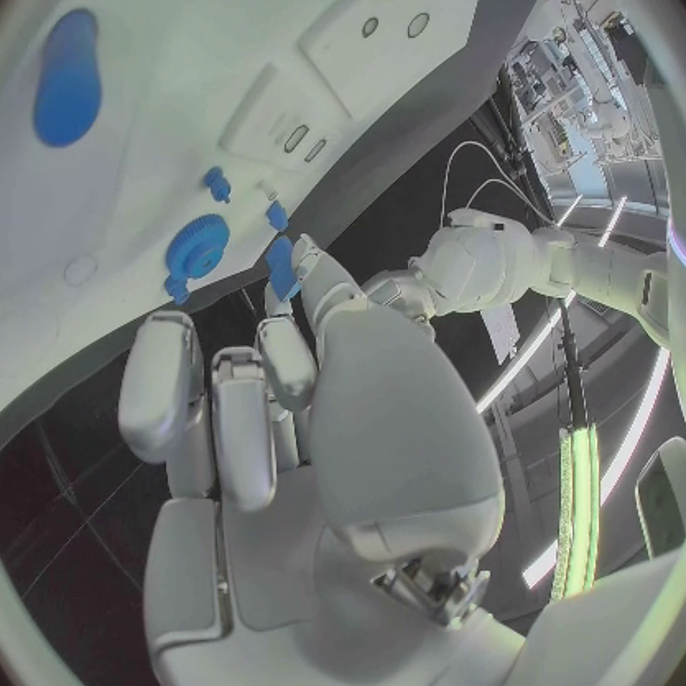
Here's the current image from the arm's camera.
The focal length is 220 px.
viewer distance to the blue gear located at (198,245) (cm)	15
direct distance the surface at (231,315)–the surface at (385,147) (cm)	72
